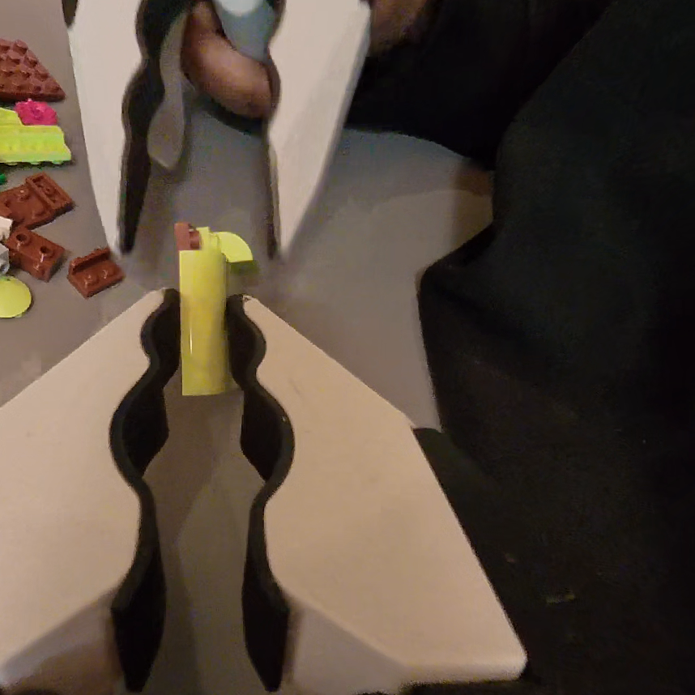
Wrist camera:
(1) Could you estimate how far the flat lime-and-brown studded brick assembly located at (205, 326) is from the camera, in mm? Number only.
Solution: 141
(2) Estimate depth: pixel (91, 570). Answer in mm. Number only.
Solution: 68
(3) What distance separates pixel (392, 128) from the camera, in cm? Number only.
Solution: 33.0
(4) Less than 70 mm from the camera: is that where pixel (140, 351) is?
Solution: No.
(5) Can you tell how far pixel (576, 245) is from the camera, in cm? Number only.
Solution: 24.1
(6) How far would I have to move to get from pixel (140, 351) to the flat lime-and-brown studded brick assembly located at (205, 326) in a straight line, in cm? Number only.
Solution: 3.5
